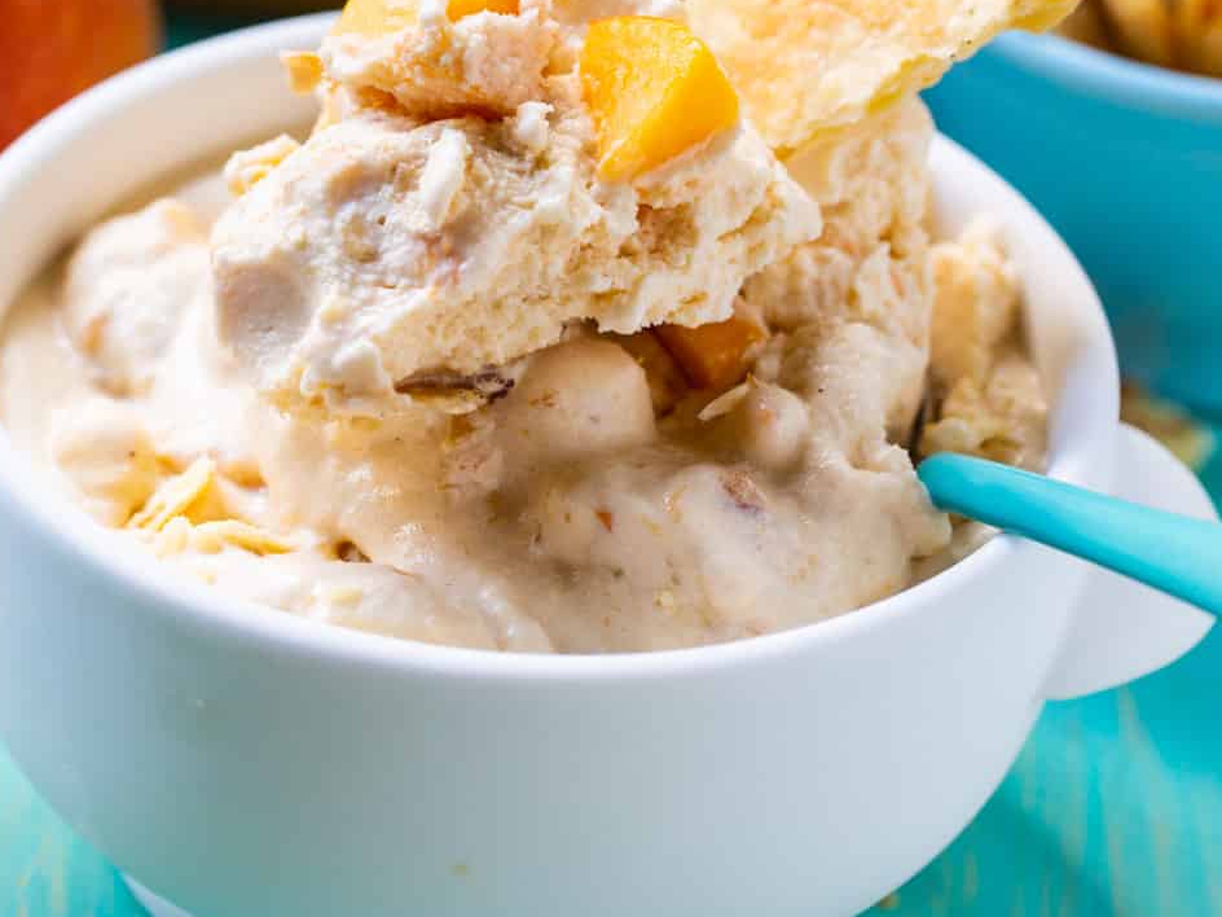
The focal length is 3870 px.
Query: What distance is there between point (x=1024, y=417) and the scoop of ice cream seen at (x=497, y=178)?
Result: 63 mm.
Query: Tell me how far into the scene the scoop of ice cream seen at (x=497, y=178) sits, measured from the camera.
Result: 356 mm.
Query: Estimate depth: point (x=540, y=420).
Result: 362 mm.
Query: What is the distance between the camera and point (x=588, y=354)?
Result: 363 mm.
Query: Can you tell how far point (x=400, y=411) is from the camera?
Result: 355 mm.
